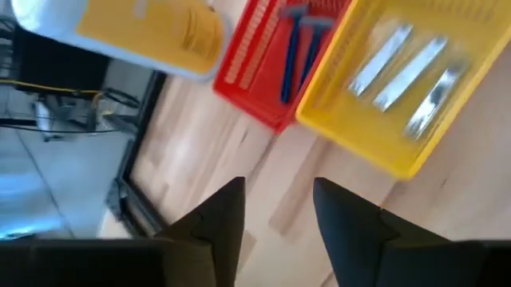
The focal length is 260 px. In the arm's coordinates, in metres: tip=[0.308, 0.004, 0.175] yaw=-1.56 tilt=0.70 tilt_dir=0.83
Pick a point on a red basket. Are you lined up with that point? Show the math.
Red basket: pixel (255, 88)
Where the gripper would land if lowered vertically: (362, 180)
Error right in the picture ≈ -0.126 m
Error up in the picture ≈ 0.119 m
Picture right, in the arm's axes = (cos(yaw), sin(yaw)) = (cos(-1.56), sin(-1.56)) = (0.011, -1.000)
Picture up, in the arm's axes = (-sin(yaw), cos(yaw)) = (1.000, 0.011)
Move = error right × picture right + error up × picture up = -0.126 × (0.011, -1.000) + 0.119 × (1.000, 0.011) = (0.118, 0.127) m
Goal = tip + move = (0.308, 0.004) + (0.118, 0.127) = (0.426, 0.131) m
Distance to move = √(0.118² + 0.127²) = 0.173 m
Lined up (within 0.02 m)? 0.173 ≥ 0.02, so no
